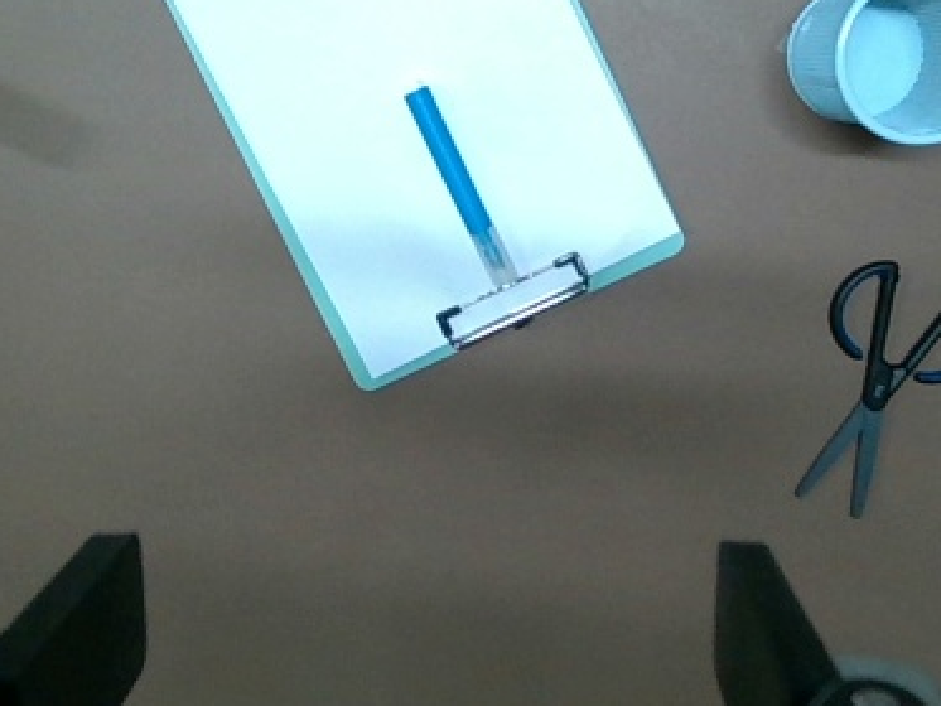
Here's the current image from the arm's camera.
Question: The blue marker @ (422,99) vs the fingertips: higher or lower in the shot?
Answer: The blue marker @ (422,99) is higher in the shot.

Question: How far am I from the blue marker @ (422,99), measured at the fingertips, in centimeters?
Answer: It's 43.2 cm.

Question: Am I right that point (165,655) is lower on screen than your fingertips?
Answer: Yes.

